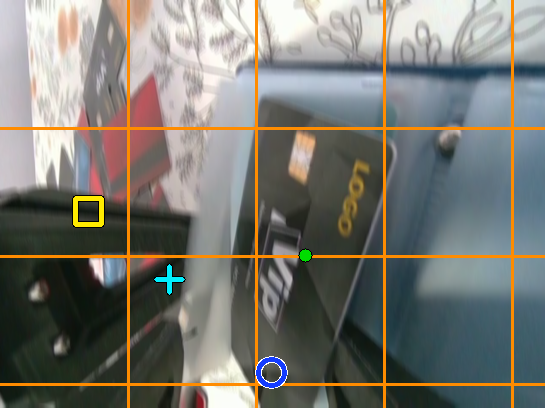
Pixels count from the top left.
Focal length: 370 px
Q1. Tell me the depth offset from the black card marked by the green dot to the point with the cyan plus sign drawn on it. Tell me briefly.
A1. The point with the cyan plus sign drawn on it is 4.3 cm farther back.

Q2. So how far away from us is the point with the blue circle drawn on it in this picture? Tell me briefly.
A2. Close to 10.8 cm.

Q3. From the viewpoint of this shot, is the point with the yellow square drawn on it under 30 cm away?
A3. Yes

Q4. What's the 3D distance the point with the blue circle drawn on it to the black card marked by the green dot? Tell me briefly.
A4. I get 4.1 cm.

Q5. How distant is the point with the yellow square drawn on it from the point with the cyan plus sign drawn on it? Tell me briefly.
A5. Somewhere around 4.2 cm.

